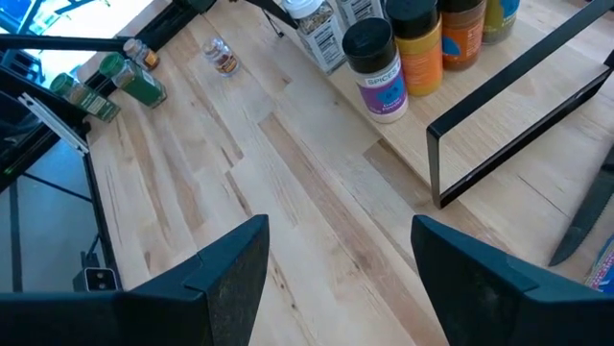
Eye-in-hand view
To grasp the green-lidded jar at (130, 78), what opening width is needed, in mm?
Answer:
About 48 mm across.
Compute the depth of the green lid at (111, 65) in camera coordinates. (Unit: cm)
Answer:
52.0 cm.
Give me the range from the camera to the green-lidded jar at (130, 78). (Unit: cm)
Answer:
Depth: 53.6 cm.
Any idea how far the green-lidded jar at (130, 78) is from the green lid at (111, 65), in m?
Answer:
Approximately 0.033 m.
